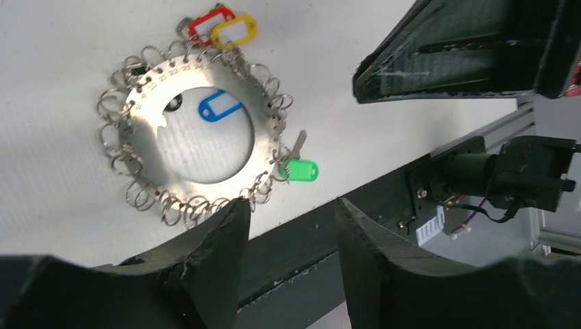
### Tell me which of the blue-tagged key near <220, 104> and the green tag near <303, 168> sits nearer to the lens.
the blue-tagged key

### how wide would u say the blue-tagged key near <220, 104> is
2.3 centimeters

